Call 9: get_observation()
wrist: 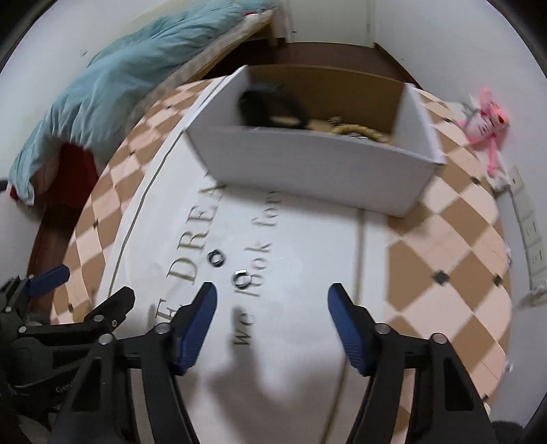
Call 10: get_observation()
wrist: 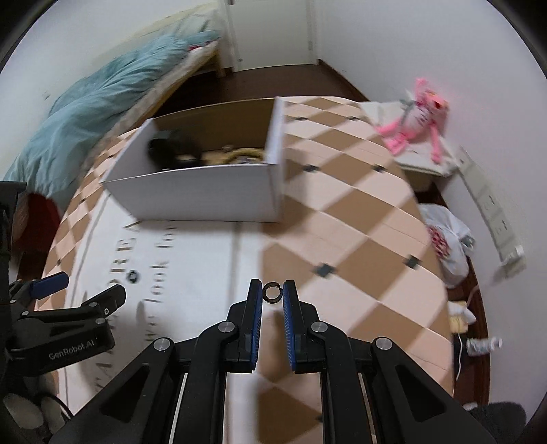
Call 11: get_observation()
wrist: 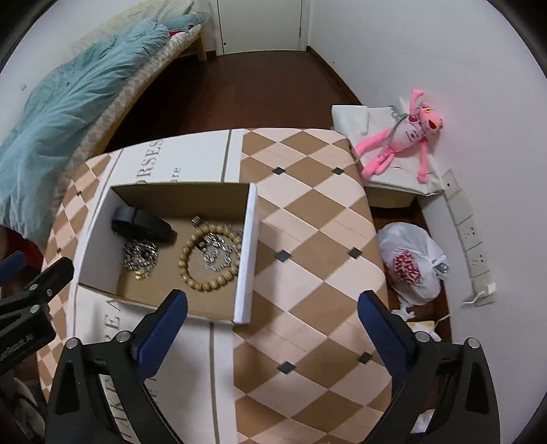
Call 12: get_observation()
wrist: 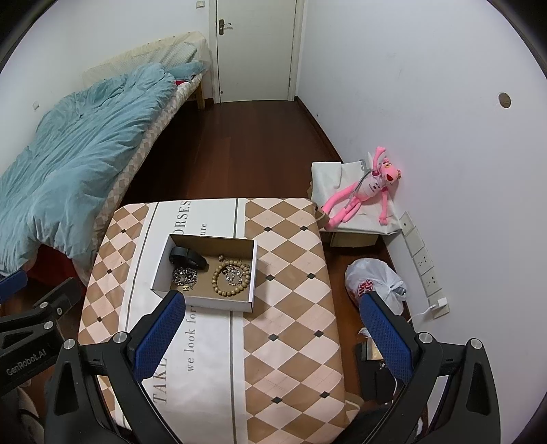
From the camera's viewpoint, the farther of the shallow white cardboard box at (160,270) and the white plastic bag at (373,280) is the white plastic bag.
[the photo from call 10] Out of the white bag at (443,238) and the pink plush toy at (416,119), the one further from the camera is the pink plush toy.
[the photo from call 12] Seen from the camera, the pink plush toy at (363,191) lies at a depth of 0.849 metres.
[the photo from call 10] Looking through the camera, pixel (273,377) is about 0.127 metres away.
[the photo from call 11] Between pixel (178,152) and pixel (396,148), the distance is 0.686 metres.
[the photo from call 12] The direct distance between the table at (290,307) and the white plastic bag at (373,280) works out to 0.480 metres.
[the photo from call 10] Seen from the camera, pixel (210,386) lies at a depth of 0.045 metres.
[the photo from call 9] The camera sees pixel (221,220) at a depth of 0.178 metres.
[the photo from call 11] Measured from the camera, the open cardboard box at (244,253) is 0.156 metres away.
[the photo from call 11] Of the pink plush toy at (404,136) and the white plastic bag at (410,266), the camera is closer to the white plastic bag.
